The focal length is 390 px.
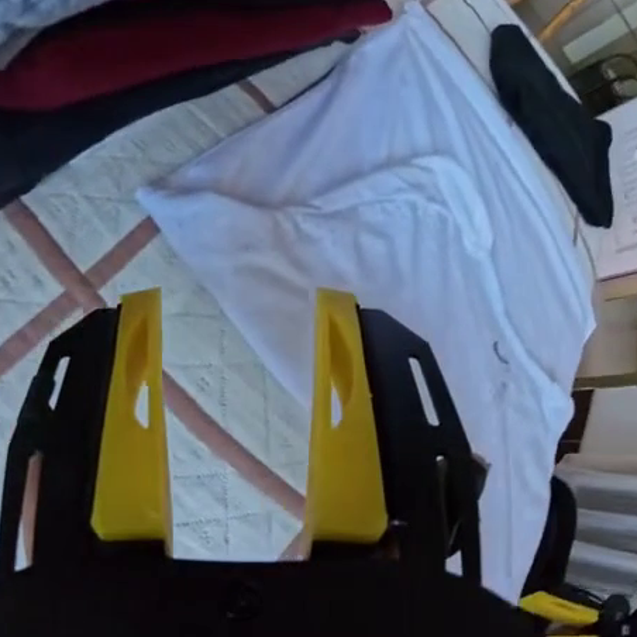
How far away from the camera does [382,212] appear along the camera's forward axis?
1.040 feet

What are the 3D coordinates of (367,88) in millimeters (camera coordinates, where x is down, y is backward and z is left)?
(-217, -342, -55)

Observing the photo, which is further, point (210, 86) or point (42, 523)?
point (210, 86)

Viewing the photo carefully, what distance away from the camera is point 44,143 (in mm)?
159

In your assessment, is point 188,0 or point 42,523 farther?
point 188,0

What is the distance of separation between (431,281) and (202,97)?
0.23m

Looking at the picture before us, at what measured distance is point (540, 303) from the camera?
1.501 feet

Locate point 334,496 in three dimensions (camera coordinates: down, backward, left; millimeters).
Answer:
(33, -70, -4)

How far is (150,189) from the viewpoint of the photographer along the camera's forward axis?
21.5 centimetres

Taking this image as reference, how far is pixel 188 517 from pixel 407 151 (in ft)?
1.14

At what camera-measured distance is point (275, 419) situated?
23.8cm

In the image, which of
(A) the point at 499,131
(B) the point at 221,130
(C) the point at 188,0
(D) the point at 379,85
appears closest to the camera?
(C) the point at 188,0

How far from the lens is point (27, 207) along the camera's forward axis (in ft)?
0.56

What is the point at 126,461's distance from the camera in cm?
6.7

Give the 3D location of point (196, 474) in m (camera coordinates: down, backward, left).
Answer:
(0.089, -0.206, 0.066)

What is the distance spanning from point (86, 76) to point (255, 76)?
0.17 metres

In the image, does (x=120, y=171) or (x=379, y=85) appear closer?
(x=120, y=171)

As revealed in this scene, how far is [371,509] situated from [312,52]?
36.7 cm

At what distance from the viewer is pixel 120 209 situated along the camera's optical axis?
0.20 meters

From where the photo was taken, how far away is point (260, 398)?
23.4 cm

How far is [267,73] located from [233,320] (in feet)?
0.67

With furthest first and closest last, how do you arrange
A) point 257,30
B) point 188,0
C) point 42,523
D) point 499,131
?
point 499,131 → point 257,30 → point 188,0 → point 42,523

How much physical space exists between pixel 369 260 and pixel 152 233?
0.529ft
